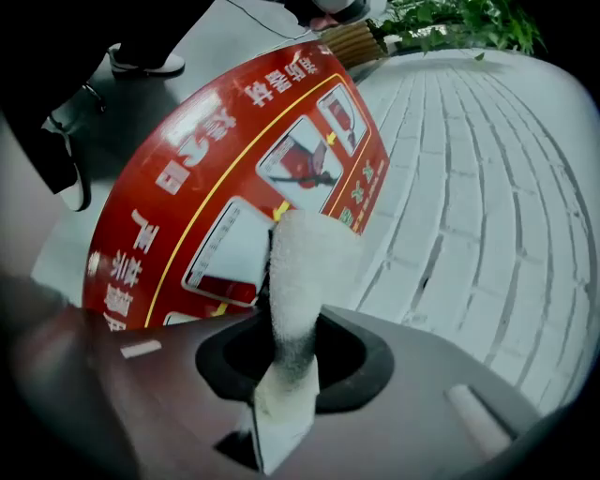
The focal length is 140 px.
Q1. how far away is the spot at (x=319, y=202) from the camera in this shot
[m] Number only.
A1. 0.129

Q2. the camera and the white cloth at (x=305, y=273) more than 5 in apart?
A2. Nope.

